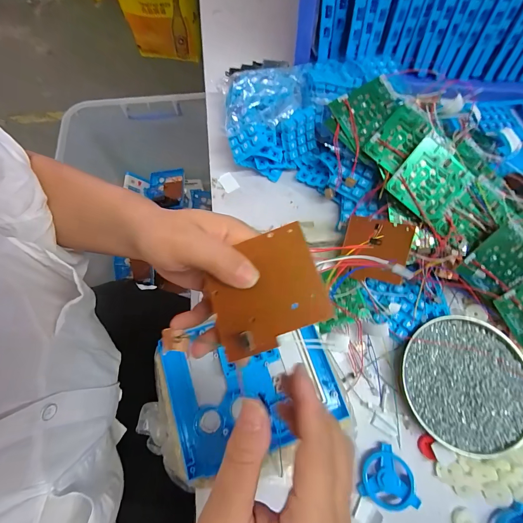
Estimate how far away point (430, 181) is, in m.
0.312
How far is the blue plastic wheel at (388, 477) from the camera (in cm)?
29.8
